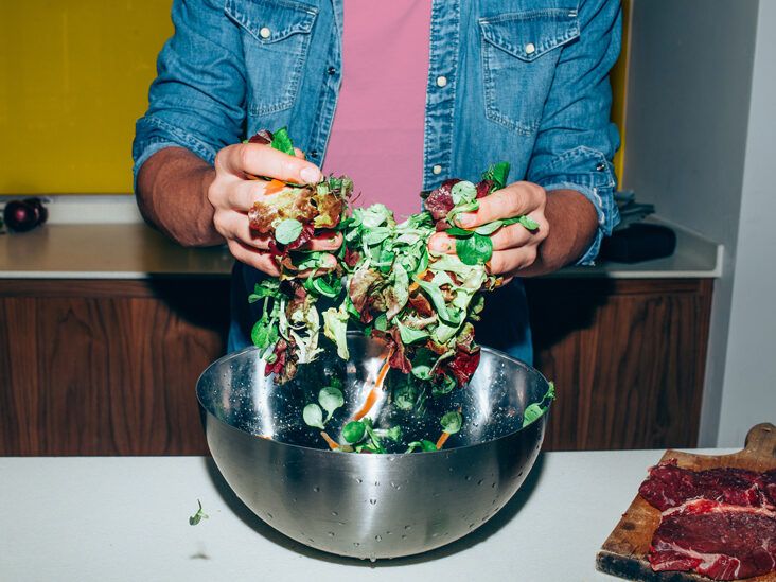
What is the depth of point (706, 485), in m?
1.017
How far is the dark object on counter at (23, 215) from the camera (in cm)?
253.9
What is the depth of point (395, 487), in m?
0.820
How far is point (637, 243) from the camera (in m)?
2.303
